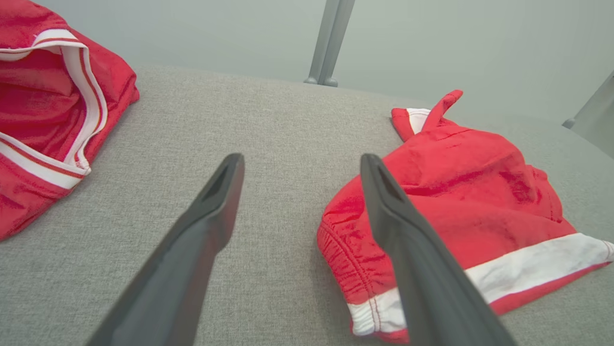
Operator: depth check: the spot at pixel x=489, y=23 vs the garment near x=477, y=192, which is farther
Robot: The spot at pixel x=489, y=23 is further.
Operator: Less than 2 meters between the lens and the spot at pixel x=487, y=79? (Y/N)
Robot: Y.
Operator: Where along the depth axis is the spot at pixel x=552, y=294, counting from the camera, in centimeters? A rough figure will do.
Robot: I'd say 28 centimeters.
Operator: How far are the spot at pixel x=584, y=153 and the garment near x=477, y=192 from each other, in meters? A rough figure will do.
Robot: It's about 0.41 meters.
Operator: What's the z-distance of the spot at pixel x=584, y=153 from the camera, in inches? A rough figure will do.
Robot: Approximately 20 inches.
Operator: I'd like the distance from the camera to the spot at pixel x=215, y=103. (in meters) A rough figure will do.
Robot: The spot at pixel x=215, y=103 sits about 0.36 meters away.
